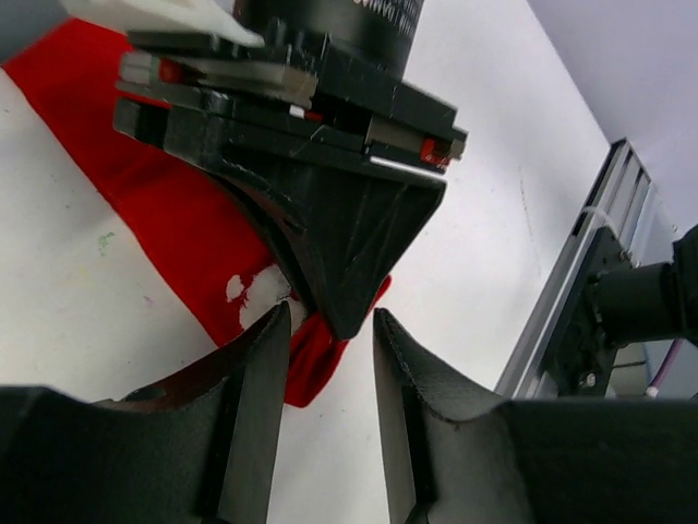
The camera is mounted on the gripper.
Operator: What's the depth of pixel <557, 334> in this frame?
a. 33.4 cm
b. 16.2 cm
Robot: a. 33.4 cm
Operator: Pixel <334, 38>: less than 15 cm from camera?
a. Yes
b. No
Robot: a. Yes
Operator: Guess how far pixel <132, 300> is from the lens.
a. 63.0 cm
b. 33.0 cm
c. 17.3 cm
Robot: c. 17.3 cm
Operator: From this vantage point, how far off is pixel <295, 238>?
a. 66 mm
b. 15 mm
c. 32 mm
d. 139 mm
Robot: d. 139 mm
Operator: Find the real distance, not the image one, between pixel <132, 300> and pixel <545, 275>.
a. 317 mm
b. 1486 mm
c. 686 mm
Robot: a. 317 mm
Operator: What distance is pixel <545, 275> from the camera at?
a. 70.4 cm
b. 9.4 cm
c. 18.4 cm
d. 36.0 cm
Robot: d. 36.0 cm
